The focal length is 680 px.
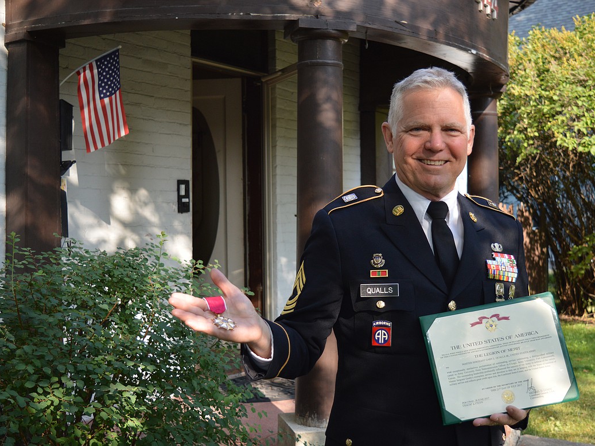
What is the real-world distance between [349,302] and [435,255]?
29 cm

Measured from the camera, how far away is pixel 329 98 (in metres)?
4.33

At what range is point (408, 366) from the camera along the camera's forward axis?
1.89 m

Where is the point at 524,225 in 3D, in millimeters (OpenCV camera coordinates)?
(3658, 42, 10863)

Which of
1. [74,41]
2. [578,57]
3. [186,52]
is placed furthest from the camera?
[578,57]

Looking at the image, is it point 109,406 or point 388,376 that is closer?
point 388,376

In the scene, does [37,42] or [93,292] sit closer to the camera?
[93,292]

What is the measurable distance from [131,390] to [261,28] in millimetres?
2565

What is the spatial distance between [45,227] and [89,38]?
187 centimetres

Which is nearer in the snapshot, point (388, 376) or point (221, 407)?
point (388, 376)

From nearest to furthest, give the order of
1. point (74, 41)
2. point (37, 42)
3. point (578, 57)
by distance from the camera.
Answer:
point (37, 42)
point (74, 41)
point (578, 57)

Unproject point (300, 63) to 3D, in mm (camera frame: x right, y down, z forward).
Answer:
(22, -1029, 4375)

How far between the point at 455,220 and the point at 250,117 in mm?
5401

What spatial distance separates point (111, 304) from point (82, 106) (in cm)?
223

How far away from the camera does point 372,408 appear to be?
1.91 metres

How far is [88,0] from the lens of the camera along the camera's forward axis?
4.30 m

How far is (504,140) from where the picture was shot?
397 inches

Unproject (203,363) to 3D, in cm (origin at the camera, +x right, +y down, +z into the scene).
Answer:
(-47, 70, 337)

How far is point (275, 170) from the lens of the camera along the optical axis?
730 centimetres

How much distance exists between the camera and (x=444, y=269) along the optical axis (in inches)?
77.6

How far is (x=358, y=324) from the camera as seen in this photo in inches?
76.4

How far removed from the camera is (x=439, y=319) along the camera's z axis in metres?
1.83

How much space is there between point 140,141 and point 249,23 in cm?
201
